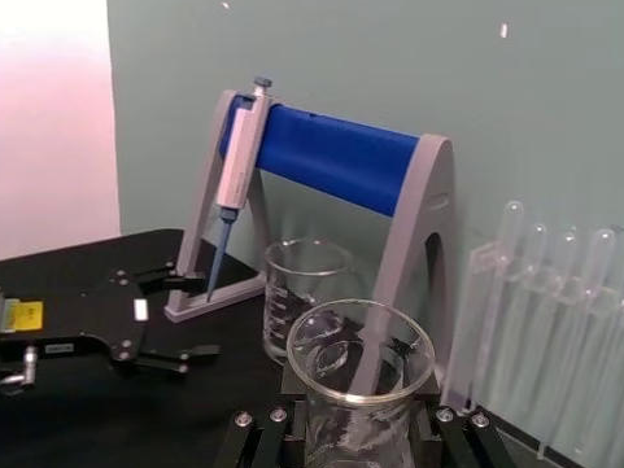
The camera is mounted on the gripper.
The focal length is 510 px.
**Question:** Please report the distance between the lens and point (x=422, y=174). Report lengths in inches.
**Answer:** About 15.4 inches.

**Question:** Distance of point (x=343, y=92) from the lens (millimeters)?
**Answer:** About 572 millimeters.

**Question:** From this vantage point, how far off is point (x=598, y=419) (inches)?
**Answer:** About 16.8 inches.

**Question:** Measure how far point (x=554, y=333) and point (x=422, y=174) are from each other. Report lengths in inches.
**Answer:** About 7.5 inches.

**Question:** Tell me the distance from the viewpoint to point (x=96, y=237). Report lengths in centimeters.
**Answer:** About 109.8 centimeters.

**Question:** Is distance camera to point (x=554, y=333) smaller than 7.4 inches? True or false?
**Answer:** False.

